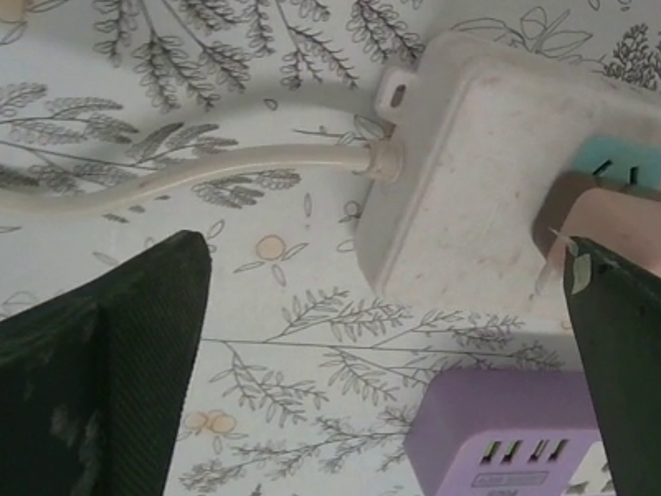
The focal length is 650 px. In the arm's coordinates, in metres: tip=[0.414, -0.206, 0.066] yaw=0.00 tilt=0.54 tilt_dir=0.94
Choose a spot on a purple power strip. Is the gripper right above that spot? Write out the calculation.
Purple power strip: at (501, 440)
Where the gripper would land: (336, 172)
Offset right in the picture ≈ 0.054 m
Offset up in the picture ≈ -0.112 m
Picture right, in the arm's axes = (cos(yaw), sin(yaw)) = (cos(0.00), sin(0.00)) = (1.000, 0.000)
Picture up, in the arm's axes = (-sin(yaw), cos(yaw)) = (0.000, 1.000)
Move = offset right * picture right + offset up * picture up = 0.054 * (1.000, 0.000) + (-0.112) * (0.000, 1.000) = (0.054, -0.112) m
New position = tip + move = (0.414, -0.206) + (0.054, -0.112) = (0.468, -0.318) m
Distance to move = sqrt(0.054^2 + (-0.112)^2) = 0.124 m
Lined up (within 0.02 m)? 0.124 >= 0.02, so no
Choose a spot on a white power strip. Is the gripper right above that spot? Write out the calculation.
White power strip: at (489, 118)
Where the gripper would land: (336, 172)
Offset right in the picture ≈ 0.036 m
Offset up in the picture ≈ 0.020 m
Picture right, in the arm's axes = (cos(yaw), sin(yaw)) = (cos(0.00), sin(0.00)) = (1.000, 0.000)
Picture up, in the arm's axes = (-sin(yaw), cos(yaw)) = (0.000, 1.000)
Move = offset right * picture right + offset up * picture up = 0.036 * (1.000, 0.000) + 0.020 * (0.000, 1.000) = (0.036, 0.020) m
New position = tip + move = (0.414, -0.206) + (0.036, 0.020) = (0.450, -0.186) m
Distance to move = sqrt(0.036^2 + 0.020^2) = 0.041 m
Lined up (within 0.02 m)? 0.041 >= 0.02, so no
